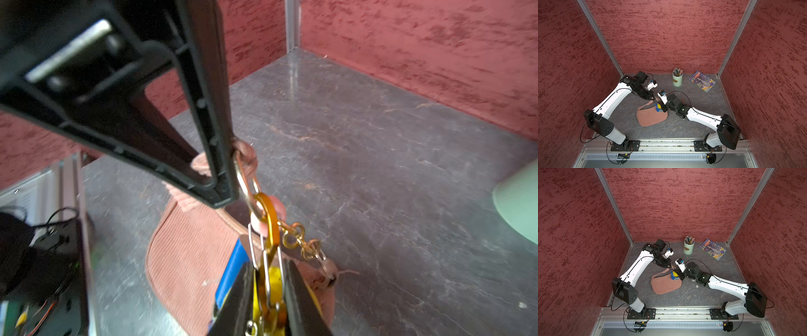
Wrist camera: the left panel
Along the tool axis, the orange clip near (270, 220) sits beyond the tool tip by 0.006 m.
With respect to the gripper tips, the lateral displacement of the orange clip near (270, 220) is 0.002 m to the right.
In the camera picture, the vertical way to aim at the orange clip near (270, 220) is up.
